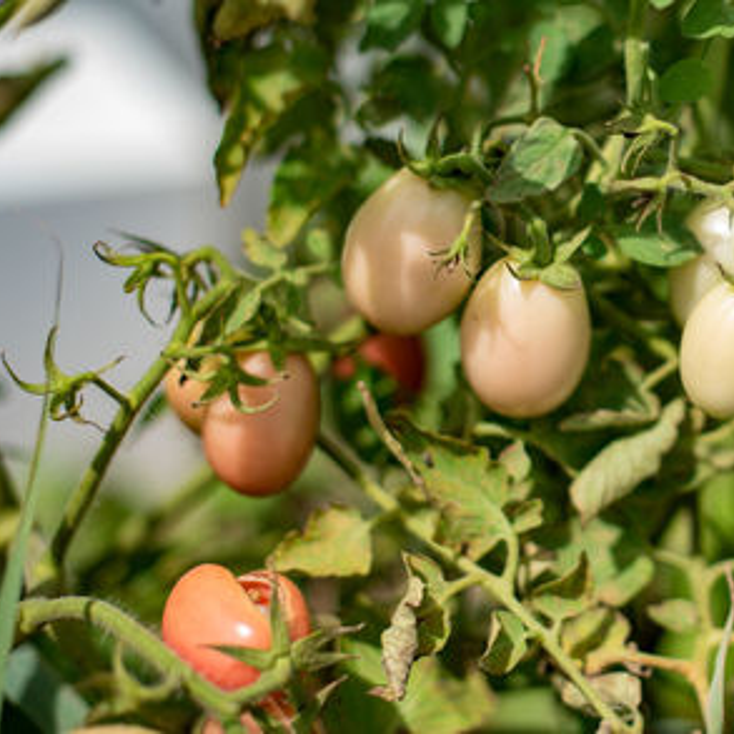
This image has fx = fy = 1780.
Question: At what distance from the camera does the plant stem located at (118, 434) appear?
Answer: 60.6 cm

Question: Camera distance of the red tomato located at (229, 620)?
Answer: 57.9 cm

Question: How far from the camera would you say the unripe tomato located at (407, 254) is?
Answer: 60.3 cm

Question: Looking at this photo, what's the depth of point (542, 301)?
Answer: 59.5 cm

Question: What's the camera's distance to point (665, 422)?
Answer: 63.8 cm

